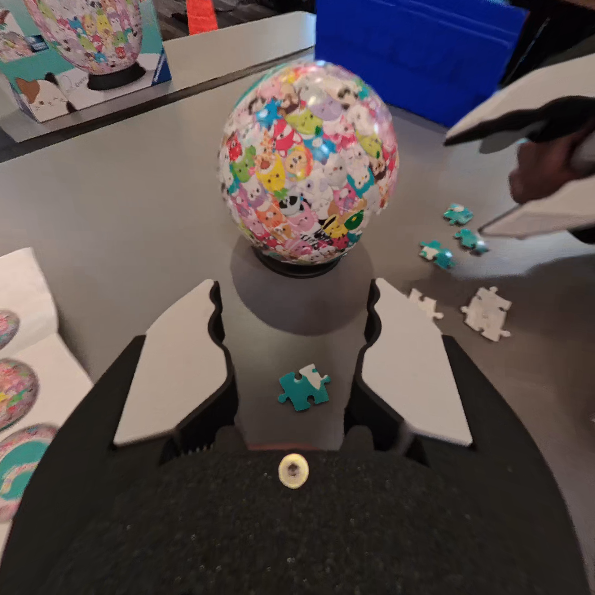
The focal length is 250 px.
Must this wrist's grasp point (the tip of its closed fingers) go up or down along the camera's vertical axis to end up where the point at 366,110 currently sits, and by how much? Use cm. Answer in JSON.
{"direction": "up", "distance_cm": 9.1}

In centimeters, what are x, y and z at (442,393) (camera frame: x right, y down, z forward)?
(3.9, 2.6, 6.8)

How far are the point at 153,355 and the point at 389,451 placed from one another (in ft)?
0.247

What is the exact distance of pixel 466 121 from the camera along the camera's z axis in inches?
6.03

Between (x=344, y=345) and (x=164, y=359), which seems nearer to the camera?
(x=164, y=359)

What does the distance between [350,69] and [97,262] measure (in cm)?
46.9

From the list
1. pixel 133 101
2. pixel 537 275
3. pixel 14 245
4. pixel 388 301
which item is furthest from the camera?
pixel 133 101

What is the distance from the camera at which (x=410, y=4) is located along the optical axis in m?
0.446

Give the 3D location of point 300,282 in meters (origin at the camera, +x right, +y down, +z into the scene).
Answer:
(0.003, -0.013, 0.226)

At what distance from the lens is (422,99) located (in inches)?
15.24

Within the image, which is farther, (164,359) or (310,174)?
(310,174)

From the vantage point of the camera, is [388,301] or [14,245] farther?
[14,245]

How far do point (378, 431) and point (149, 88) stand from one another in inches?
19.92

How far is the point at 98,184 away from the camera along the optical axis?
25.8cm

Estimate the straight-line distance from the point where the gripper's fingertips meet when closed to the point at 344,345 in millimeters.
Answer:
85

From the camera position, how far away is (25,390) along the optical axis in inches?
6.24

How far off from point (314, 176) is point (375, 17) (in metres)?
0.397

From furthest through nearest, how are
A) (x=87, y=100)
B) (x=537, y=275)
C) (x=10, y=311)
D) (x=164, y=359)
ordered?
(x=87, y=100) → (x=537, y=275) → (x=10, y=311) → (x=164, y=359)

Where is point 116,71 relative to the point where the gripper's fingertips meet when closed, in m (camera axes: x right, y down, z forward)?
(-0.233, -0.283, 0.180)

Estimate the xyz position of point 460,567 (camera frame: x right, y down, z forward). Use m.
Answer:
(0.025, 0.041, 0.038)

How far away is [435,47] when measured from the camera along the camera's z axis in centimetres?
33.6

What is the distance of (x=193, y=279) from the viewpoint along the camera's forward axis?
0.216m

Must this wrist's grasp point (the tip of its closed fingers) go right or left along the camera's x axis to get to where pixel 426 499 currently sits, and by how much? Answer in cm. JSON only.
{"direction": "right", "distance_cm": 2.5}

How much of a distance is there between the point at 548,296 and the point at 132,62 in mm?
570

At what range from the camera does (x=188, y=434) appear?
0.203 feet

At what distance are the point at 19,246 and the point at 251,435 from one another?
0.823 ft

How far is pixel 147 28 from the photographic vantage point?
0.325 m
